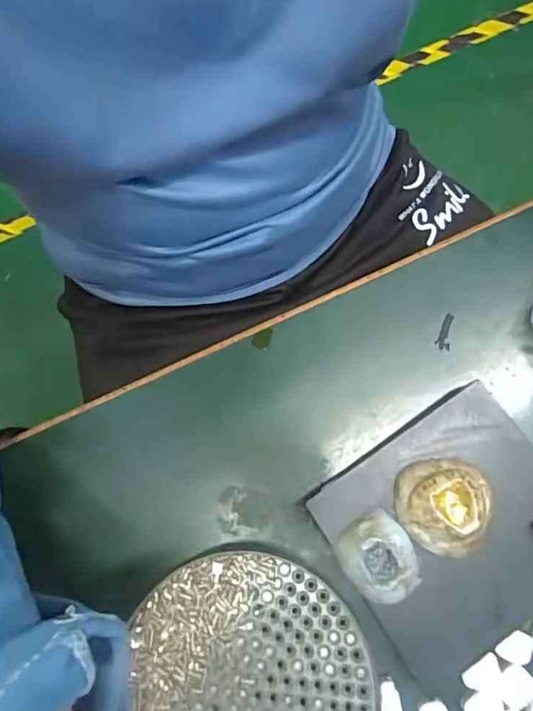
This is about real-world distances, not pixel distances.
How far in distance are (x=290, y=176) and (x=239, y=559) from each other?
0.259 m

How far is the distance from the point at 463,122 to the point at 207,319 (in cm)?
128.1

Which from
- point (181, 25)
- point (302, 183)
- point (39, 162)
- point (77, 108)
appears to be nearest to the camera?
point (181, 25)

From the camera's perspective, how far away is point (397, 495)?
0.769 ft

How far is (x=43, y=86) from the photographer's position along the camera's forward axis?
0.729 feet

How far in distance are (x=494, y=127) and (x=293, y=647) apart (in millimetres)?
1478

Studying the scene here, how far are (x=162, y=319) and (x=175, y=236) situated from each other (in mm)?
126

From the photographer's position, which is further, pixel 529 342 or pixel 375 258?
pixel 375 258

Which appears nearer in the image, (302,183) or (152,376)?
(152,376)

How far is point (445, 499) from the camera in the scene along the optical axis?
22.7 centimetres

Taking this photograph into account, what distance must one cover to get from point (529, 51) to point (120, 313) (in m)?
1.442

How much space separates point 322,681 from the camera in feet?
0.758

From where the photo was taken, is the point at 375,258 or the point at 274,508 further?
the point at 375,258

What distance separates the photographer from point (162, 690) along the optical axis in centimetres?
22.9

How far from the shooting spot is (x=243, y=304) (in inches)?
18.52

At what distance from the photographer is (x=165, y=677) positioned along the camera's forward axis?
230 millimetres

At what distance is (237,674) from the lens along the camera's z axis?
0.233 m

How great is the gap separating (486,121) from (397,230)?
1.141m

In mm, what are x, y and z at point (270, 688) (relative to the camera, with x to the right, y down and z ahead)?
(2, 143, 232)

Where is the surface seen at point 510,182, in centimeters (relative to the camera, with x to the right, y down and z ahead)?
(66.0, -47.2, 129.1)

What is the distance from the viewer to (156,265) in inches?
15.33

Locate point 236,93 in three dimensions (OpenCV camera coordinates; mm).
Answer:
(-17, -149, 269)

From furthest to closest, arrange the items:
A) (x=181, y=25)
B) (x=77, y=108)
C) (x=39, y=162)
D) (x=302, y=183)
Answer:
(x=302, y=183), (x=39, y=162), (x=77, y=108), (x=181, y=25)
